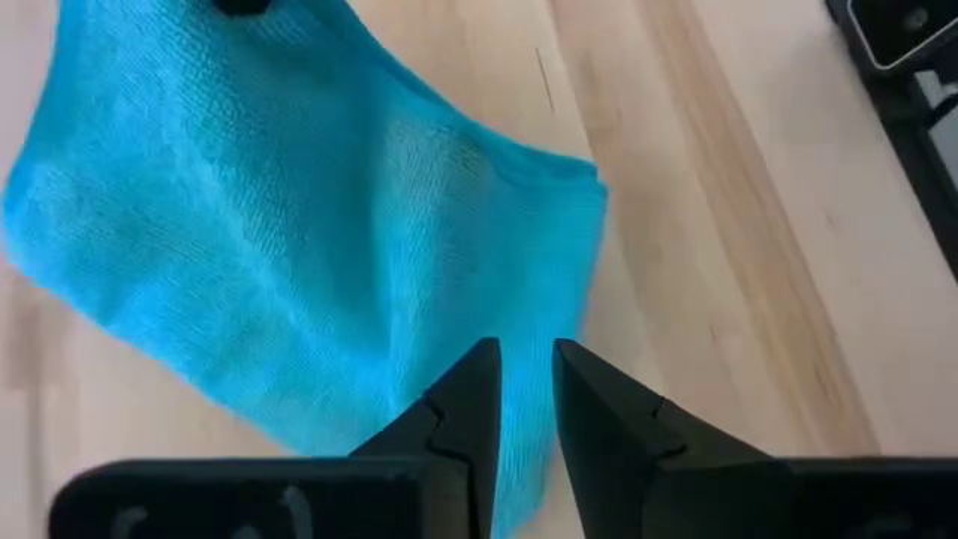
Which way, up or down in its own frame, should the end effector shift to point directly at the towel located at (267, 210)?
Shift up.
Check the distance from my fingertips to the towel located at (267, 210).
My estimate: 3.8 inches.
